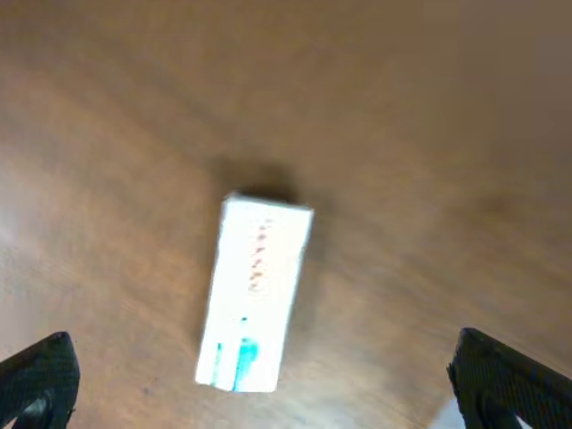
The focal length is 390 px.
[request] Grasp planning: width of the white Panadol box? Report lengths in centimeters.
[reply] Around 5.0 cm.
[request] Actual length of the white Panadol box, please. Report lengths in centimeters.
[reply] Around 12.1 cm.
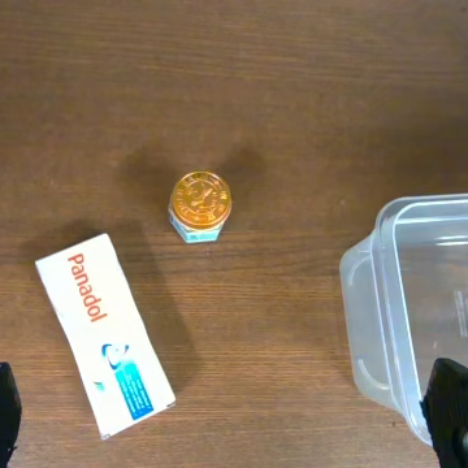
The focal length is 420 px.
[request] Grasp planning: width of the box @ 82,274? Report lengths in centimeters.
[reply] Around 4.6 cm.
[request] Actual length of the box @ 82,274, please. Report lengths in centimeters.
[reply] Around 12.0 cm.
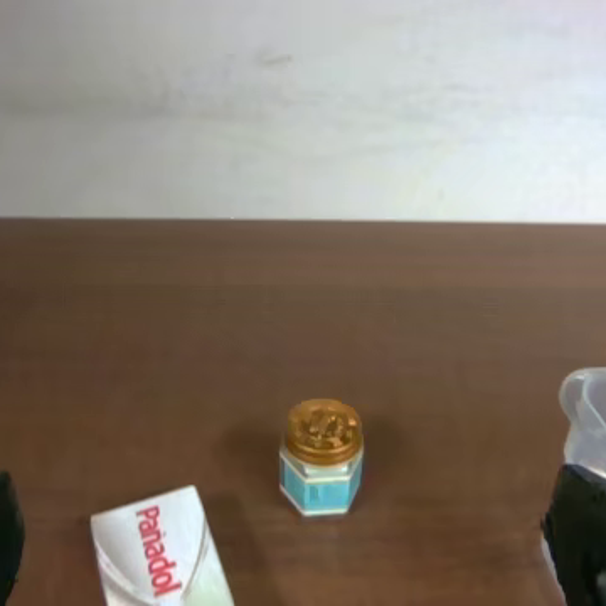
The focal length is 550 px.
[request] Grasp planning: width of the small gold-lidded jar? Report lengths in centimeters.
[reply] Around 4.1 cm.
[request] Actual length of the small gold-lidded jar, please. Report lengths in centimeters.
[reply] Around 5.8 cm.
